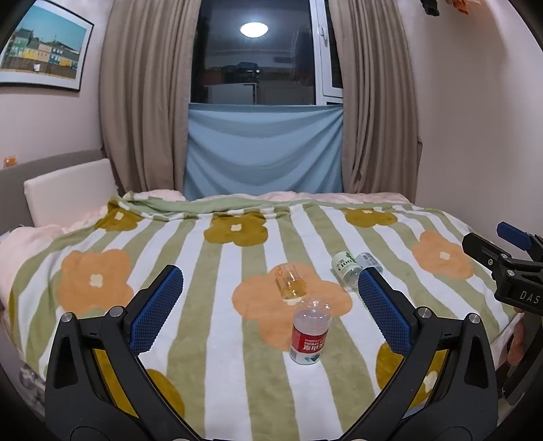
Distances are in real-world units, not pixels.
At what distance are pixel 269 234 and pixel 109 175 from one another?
1035 mm

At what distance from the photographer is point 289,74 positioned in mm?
1203

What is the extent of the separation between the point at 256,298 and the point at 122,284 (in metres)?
0.375

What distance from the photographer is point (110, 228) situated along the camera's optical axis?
659 mm

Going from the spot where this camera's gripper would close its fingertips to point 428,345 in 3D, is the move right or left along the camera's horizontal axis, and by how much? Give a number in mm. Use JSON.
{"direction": "right", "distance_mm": 53}

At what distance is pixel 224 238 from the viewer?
0.724 metres

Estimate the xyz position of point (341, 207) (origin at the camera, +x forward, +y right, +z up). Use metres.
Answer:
(0.932, 0.317, 0.020)

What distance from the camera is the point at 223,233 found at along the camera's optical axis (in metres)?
0.755

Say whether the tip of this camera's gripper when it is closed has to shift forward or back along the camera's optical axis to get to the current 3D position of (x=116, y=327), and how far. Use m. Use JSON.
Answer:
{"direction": "back", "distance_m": 0.078}

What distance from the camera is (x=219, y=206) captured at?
3.024 ft

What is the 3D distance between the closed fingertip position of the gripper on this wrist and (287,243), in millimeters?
570

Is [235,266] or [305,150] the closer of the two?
[235,266]

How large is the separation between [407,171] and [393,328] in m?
1.553

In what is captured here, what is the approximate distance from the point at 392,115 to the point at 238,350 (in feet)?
4.921

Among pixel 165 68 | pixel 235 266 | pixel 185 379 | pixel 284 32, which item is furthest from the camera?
pixel 284 32

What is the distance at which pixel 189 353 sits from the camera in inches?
11.68

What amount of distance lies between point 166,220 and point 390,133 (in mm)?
1425

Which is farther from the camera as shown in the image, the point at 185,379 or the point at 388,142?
the point at 388,142

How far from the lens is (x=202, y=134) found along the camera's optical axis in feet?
3.871

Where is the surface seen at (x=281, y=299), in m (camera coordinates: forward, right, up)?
(0.458, 0.020, -0.203)

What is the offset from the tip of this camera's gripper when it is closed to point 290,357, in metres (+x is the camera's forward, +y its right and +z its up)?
(0.174, 0.032, -0.223)

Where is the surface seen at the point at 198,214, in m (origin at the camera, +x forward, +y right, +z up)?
(0.880, -0.325, -0.014)

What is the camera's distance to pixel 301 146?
1327 millimetres

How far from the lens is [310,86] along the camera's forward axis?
1.241 meters

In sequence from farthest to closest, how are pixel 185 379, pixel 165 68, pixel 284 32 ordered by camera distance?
pixel 284 32 → pixel 165 68 → pixel 185 379

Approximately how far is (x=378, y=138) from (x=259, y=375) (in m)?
1.380

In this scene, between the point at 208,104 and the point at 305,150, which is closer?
the point at 208,104
